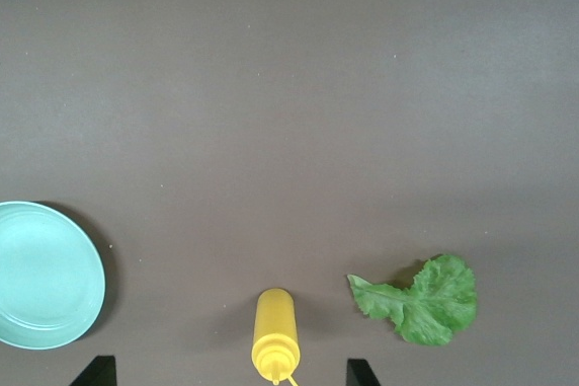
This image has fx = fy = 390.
Camera view: the yellow squeeze bottle left or right of the gripper?
=> right
What's the straight-line gap from fingertip to the leaf located at 436,308? Use metres.
=> ~0.413 metres
if the hand moves 0.1 metres straight ahead, does it still fall short of the yellow squeeze bottle
=> yep
